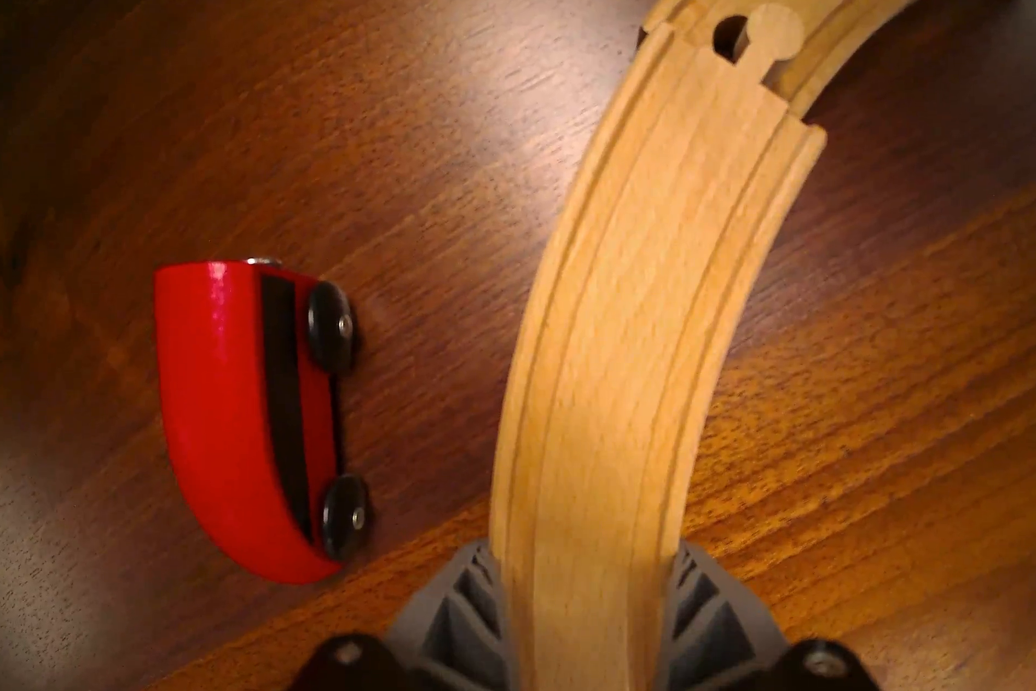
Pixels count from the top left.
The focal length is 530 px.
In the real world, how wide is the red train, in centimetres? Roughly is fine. 4 cm
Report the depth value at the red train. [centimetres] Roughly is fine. 9 cm
